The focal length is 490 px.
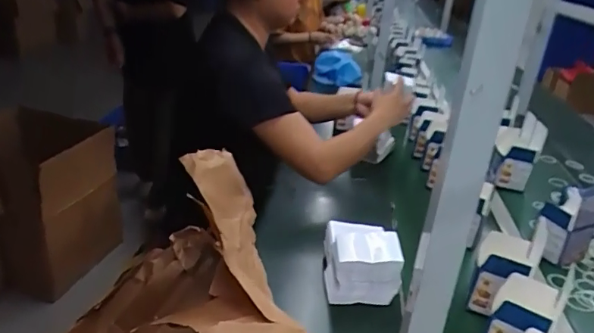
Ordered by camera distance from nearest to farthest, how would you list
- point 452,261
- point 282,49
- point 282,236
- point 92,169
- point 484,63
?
point 484,63 → point 452,261 → point 282,236 → point 92,169 → point 282,49

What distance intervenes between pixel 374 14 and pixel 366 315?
2.13m

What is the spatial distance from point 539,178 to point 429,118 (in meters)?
0.30

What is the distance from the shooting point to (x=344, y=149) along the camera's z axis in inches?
43.86

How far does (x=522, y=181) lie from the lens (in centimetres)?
118.6

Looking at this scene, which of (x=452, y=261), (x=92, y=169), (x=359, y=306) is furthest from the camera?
(x=92, y=169)

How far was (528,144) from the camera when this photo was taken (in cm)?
125.6

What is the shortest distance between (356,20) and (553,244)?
1.60 meters

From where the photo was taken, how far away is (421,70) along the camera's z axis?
1665 millimetres

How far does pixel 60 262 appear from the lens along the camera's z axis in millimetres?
1921

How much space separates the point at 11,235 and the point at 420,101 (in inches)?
56.09

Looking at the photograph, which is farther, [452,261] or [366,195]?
[366,195]

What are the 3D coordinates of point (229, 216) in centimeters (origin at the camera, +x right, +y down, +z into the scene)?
(-10.1, 7.5, 72.9)

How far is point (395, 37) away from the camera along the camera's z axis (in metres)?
1.96

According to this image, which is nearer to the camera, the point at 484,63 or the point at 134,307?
the point at 484,63

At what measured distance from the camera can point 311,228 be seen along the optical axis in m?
1.07

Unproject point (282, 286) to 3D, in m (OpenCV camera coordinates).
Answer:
(-0.030, 0.247, 1.002)

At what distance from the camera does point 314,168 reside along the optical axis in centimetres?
114.9

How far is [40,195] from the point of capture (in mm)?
1688

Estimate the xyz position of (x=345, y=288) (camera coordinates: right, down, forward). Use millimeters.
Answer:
(80, 200, 797)

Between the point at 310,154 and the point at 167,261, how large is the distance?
0.40 meters

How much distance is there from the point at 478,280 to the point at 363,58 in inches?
63.15

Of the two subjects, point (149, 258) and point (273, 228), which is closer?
point (149, 258)
